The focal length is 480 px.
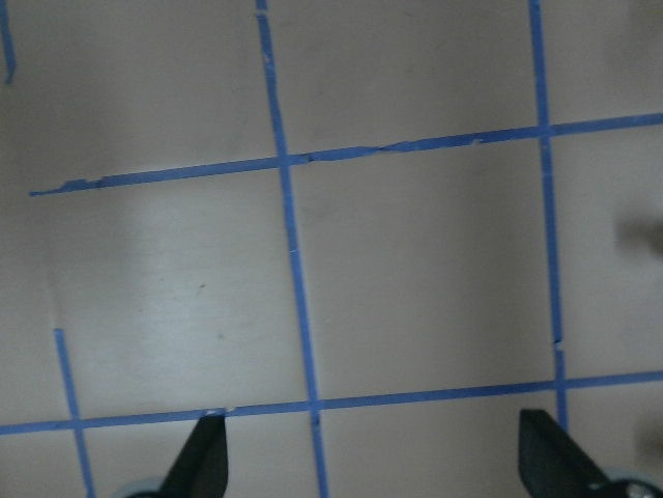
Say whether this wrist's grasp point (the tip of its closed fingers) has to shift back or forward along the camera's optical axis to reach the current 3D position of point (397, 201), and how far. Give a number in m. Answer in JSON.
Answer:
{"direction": "forward", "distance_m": 0.288}

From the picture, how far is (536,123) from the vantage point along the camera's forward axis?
432 millimetres

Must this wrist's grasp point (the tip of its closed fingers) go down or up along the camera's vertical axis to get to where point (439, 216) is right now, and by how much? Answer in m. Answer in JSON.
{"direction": "up", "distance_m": 0.088}

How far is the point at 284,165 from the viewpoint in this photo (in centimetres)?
44.8

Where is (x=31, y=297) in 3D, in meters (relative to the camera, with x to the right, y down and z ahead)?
(-0.305, 0.051, 0.475)

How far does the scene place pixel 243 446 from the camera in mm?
486

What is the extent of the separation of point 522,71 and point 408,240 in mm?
181

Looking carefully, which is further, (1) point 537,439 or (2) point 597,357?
(2) point 597,357

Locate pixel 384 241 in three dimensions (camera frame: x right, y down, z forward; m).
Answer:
(0.045, -0.004, 0.453)

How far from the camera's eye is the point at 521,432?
142mm

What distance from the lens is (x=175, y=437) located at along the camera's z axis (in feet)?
1.60

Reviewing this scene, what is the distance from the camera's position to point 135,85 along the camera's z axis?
1.458ft

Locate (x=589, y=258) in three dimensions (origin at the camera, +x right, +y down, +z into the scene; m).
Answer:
(0.235, 0.012, 0.446)

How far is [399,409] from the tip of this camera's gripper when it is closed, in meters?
0.33

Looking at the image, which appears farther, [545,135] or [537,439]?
[545,135]

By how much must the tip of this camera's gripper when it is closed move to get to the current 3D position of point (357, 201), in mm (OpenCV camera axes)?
(8, -101, 289)

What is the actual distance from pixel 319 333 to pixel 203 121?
0.750ft

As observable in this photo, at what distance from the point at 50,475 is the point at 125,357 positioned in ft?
0.52

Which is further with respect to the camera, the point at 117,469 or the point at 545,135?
the point at 117,469

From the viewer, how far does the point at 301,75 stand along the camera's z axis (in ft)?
1.43

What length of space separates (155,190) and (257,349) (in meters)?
0.18

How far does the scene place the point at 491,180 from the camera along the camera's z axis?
44.1 centimetres

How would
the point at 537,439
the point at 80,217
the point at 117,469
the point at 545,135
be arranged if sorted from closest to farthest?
the point at 537,439, the point at 545,135, the point at 80,217, the point at 117,469

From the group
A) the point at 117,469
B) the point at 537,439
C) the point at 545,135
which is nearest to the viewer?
the point at 537,439

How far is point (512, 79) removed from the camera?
42.8 centimetres

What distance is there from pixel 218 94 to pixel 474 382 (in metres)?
0.37

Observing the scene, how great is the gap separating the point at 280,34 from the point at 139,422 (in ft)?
1.33
